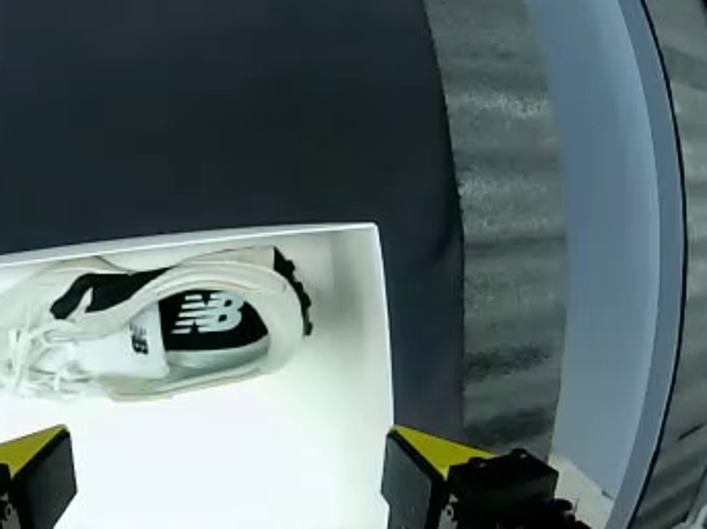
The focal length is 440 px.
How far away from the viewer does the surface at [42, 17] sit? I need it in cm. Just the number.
28.8
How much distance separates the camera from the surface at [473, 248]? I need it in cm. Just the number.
38.5
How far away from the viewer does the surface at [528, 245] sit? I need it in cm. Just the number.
39.8
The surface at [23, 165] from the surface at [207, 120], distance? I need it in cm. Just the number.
17.7
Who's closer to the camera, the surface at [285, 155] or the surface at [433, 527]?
surface at [433, 527]
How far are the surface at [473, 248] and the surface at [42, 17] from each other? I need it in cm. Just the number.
46.1
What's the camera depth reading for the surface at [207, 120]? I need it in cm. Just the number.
33.1
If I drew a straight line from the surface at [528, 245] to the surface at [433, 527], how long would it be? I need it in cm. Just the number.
36.1
